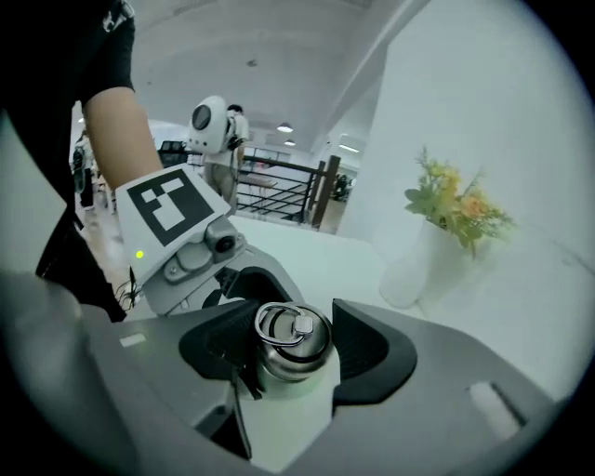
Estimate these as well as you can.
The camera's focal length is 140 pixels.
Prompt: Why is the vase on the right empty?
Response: It isn't empty; the white vase holds yellow and orange flowers with green leaves.

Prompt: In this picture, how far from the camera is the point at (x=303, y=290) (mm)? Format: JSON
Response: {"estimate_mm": 280}

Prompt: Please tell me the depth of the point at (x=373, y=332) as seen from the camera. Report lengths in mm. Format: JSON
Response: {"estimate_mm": 54}

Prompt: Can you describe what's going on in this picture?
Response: A gripper with dark pads is positioned around a shiny metallic object with a ring on top, on a pale surface. Another device with a black-and-white square marker is held by a person's arm at the left, and a white vase of flowers stands on the right. In the background there is a railing, a white robot-like machine and some people in a bright indoor space.

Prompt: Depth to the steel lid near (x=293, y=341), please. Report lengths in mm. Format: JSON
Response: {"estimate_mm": 72}

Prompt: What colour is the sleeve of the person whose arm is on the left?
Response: The sleeve is black.

